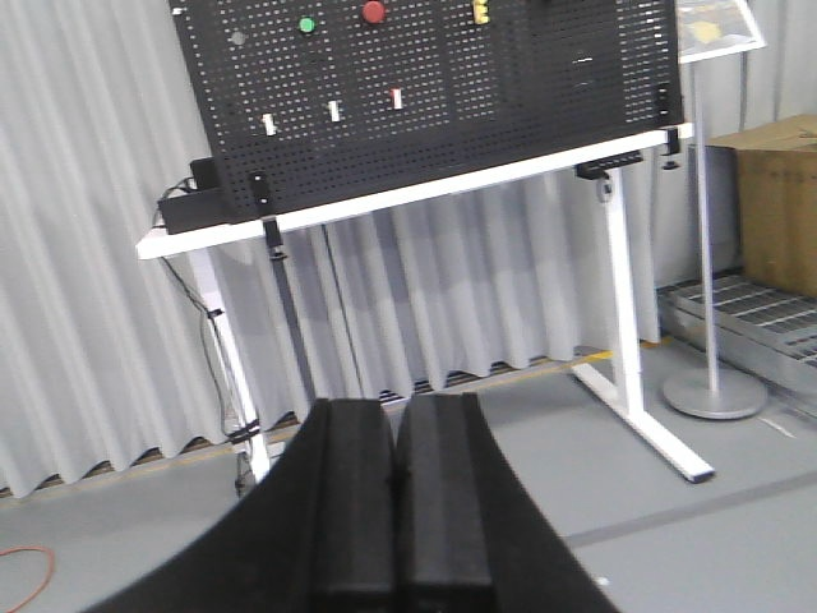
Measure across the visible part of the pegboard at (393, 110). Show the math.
Actual size ≈ 99.1 cm
Endpoints: (201, 110), (681, 110)
Size in the image = 681 - 201 = 480 px
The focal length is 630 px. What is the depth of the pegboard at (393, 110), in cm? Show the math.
Distance from the camera = focal length * actual size / size in the image = 630 * 99.1 / 480 = 130.1 cm
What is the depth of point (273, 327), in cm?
202.2
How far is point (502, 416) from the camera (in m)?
1.967
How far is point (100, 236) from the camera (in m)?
1.879
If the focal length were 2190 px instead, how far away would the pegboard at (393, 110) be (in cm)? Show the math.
Distance from the camera = focal length * actual size / size in the image = 2190 * 99.1 / 480 = 452.1 cm
